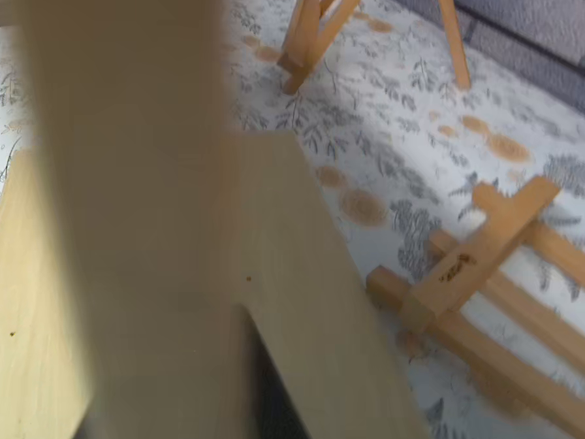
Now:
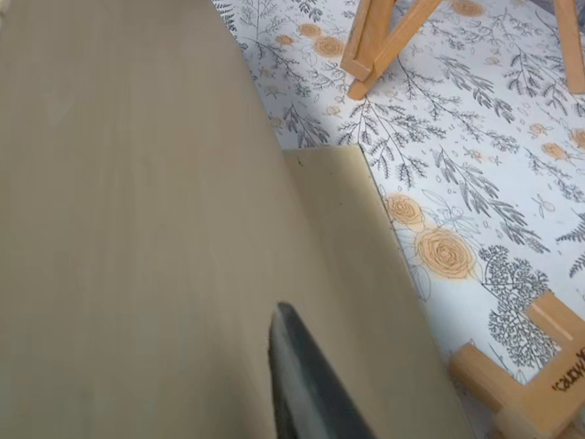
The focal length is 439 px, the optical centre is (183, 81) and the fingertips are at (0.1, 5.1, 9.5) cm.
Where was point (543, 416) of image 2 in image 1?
[431, 299]
